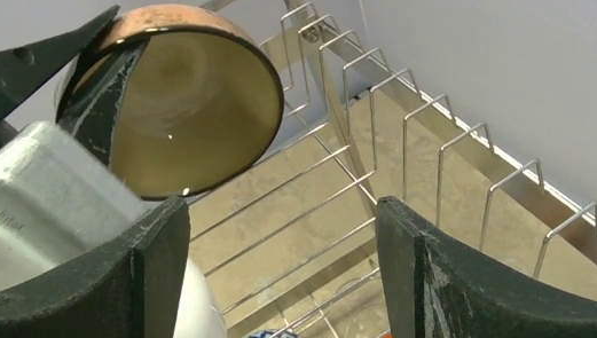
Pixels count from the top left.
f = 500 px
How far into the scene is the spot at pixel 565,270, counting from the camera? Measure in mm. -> The spot at pixel 565,270 sits about 569 mm away.
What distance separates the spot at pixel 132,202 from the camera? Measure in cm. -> Depth: 12.9 cm.
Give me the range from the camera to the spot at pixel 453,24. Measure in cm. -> Roughly 63.5 cm.
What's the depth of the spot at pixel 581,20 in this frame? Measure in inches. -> The camera is 18.3 in from the spot at pixel 581,20.
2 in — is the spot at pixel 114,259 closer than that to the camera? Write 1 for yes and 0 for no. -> 0
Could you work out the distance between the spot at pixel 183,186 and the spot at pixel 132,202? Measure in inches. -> About 7.6 in apart.
